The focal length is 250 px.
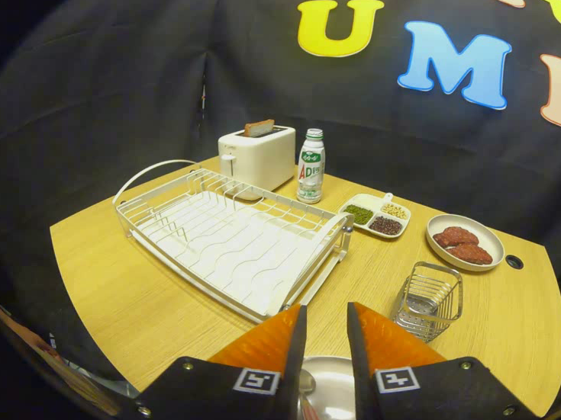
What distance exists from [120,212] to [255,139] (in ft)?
1.125

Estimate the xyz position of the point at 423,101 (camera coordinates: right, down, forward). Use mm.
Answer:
(404, -376, 586)

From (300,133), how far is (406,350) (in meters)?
0.863

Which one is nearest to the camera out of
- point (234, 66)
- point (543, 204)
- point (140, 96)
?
point (543, 204)

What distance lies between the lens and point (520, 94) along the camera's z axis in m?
0.387

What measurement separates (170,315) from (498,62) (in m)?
1.025

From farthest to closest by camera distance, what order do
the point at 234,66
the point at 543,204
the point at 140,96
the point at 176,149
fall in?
the point at 176,149 → the point at 234,66 → the point at 140,96 → the point at 543,204

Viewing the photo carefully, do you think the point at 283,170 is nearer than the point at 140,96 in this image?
Yes

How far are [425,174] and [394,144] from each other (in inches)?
5.91

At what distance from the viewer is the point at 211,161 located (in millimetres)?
859

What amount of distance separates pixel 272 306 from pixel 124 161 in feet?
2.929

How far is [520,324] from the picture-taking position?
222 mm

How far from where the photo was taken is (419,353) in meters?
0.074

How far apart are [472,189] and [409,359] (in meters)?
0.773

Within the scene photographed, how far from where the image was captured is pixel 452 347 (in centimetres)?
23.1

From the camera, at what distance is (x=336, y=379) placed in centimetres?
21.3

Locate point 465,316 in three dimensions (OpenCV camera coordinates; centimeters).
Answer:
(27.4, 19.6, 27.4)

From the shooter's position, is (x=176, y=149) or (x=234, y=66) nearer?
(x=234, y=66)

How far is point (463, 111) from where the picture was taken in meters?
0.529

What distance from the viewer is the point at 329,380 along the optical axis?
214 mm

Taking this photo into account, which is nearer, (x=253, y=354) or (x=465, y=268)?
(x=253, y=354)

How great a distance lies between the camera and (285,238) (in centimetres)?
47.1

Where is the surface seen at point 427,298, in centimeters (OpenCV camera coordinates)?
(20.6, 15.2, 29.7)
